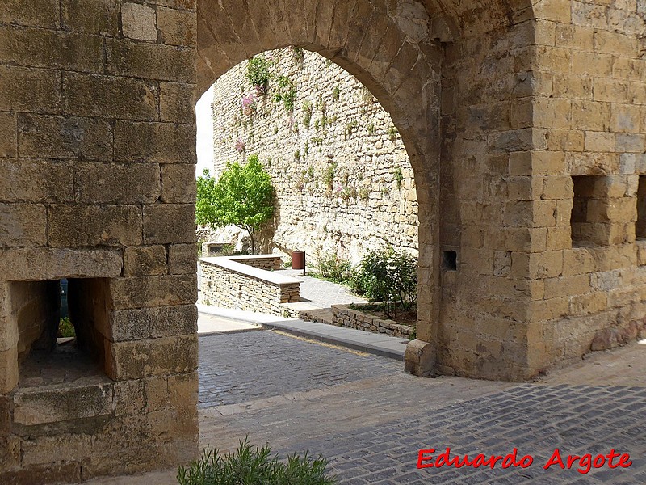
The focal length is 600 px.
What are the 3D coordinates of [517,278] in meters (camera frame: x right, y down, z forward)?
(1.85, 0.34, 5.77)

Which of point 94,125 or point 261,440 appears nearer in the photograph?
point 94,125

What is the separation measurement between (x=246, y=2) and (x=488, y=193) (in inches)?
115

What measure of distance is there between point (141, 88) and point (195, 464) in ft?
6.93

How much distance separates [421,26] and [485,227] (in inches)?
87.1

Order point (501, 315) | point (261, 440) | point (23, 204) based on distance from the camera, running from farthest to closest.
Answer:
point (501, 315) → point (261, 440) → point (23, 204)

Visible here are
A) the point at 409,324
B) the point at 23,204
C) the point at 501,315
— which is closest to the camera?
the point at 23,204

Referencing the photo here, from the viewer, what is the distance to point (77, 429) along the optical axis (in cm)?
339

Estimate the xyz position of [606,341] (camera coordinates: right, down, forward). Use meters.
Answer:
(2.98, 1.04, 6.38)

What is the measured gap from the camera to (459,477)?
373cm

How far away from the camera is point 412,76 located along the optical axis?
630cm

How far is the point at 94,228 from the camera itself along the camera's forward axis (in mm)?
3342

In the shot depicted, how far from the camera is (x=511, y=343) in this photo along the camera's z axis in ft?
19.2

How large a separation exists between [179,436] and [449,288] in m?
3.72

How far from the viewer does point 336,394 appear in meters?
6.05

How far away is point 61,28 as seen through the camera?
324cm

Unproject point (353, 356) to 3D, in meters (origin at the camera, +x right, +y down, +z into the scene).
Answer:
(0.41, 1.53, 8.12)

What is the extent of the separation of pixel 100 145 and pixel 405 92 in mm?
3736

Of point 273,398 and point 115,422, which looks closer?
point 115,422

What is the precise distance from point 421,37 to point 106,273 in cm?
436

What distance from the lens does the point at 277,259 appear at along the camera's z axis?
17547 millimetres

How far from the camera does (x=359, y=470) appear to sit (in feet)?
12.4

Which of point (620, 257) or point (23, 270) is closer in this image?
point (23, 270)
